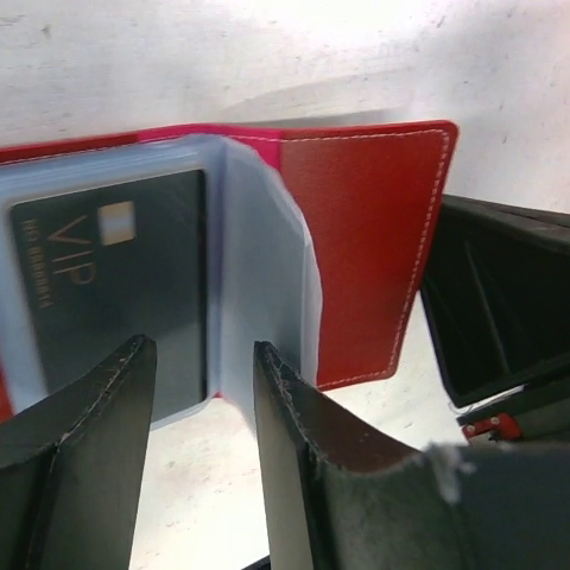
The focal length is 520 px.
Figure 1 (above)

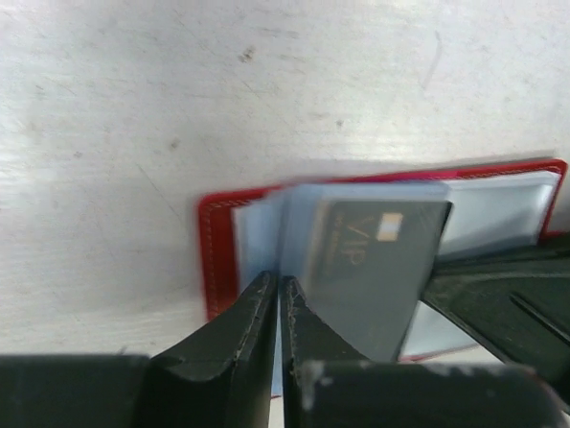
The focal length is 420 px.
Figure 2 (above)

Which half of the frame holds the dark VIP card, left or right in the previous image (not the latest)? left
